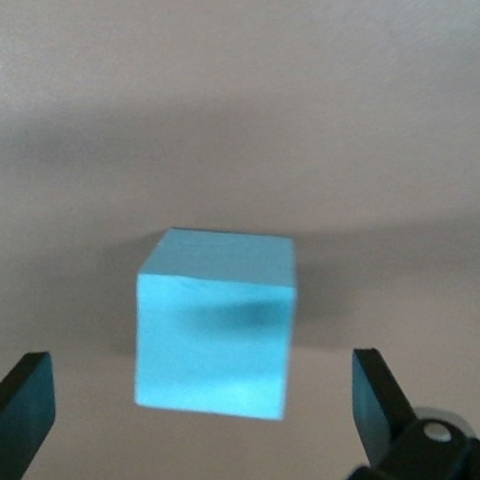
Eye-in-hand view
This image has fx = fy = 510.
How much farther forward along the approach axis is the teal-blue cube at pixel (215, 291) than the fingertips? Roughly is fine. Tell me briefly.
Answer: That'd be 4 centimeters.
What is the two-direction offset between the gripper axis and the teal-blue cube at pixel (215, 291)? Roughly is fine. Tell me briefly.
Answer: It needs 0 centimeters to the right and 1 centimeter up.
